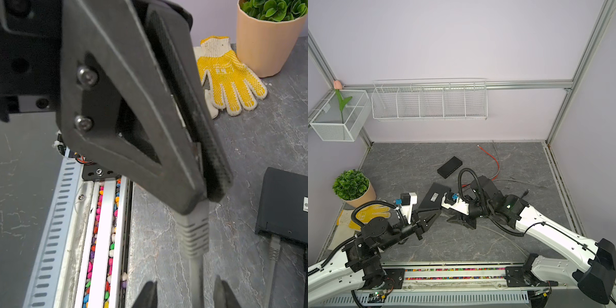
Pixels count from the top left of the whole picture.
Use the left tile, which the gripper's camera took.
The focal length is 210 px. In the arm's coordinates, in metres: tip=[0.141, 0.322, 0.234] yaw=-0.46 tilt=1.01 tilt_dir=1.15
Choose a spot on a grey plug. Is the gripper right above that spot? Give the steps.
Grey plug: pixel (193, 233)
Going straight down, the gripper lands at: (192, 304)
Error right in the image ≈ 0.006 m
Error up in the image ≈ 0.019 m
Image right, in the arm's axes = (cos(yaw), sin(yaw)) = (cos(-0.46), sin(-0.46)) = (0.896, -0.444)
Image up, in the arm's axes = (-sin(yaw), cos(yaw)) = (0.444, 0.896)
Move = error right * image right + error up * image up = 0.006 * (0.896, -0.444) + 0.019 * (0.444, 0.896) = (0.014, 0.014) m
Goal = tip + move = (0.141, 0.322) + (0.014, 0.014) = (0.155, 0.336) m
Distance to move = sqrt(0.014^2 + 0.014^2) = 0.01980 m
Lined up (within 0.02 m)? 0.01980 < 0.02, so yes
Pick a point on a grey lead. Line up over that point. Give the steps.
Grey lead: pixel (274, 248)
Going straight down, the gripper lands at: (192, 304)
Error right in the image ≈ 0.117 m
Error up in the image ≈ 0.063 m
Image right, in the arm's axes = (cos(yaw), sin(yaw)) = (cos(-0.46), sin(-0.46)) = (0.896, -0.444)
Image up, in the arm's axes = (-sin(yaw), cos(yaw)) = (0.444, 0.896)
Move = error right * image right + error up * image up = 0.117 * (0.896, -0.444) + 0.063 * (0.444, 0.896) = (0.133, 0.004) m
Goal = tip + move = (0.141, 0.322) + (0.133, 0.004) = (0.274, 0.326) m
Distance to move = sqrt(0.133^2 + 0.004^2) = 0.133 m
Already lined up (within 0.02 m)? 0.133 >= 0.02, so no
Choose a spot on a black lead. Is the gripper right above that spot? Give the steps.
Black lead: pixel (307, 258)
Going straight down, the gripper lands at: (192, 304)
Error right in the image ≈ 0.158 m
Error up in the image ≈ 0.050 m
Image right, in the arm's axes = (cos(yaw), sin(yaw)) = (cos(-0.46), sin(-0.46)) = (0.896, -0.444)
Image up, in the arm's axes = (-sin(yaw), cos(yaw)) = (0.444, 0.896)
Move = error right * image right + error up * image up = 0.158 * (0.896, -0.444) + 0.050 * (0.444, 0.896) = (0.164, -0.025) m
Goal = tip + move = (0.141, 0.322) + (0.164, -0.025) = (0.305, 0.297) m
Distance to move = sqrt(0.164^2 + (-0.025)^2) = 0.166 m
Lined up (within 0.02 m)? 0.166 >= 0.02, so no
